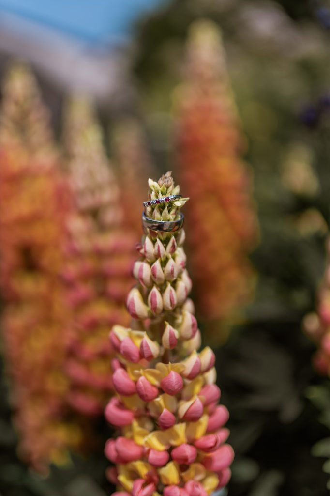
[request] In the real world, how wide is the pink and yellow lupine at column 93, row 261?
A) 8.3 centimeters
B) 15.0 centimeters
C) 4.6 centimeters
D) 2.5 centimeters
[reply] C) 4.6 centimeters
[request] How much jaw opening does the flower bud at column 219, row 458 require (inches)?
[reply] 0.4 inches
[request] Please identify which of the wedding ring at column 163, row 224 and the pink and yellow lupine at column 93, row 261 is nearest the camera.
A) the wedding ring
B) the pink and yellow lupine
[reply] A) the wedding ring
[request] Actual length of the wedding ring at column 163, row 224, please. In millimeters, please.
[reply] 20 millimeters
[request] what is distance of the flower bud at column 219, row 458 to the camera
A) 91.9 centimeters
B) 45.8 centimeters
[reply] B) 45.8 centimeters
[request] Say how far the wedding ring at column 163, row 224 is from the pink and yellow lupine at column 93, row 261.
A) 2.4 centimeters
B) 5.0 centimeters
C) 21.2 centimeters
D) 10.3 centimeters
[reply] C) 21.2 centimeters
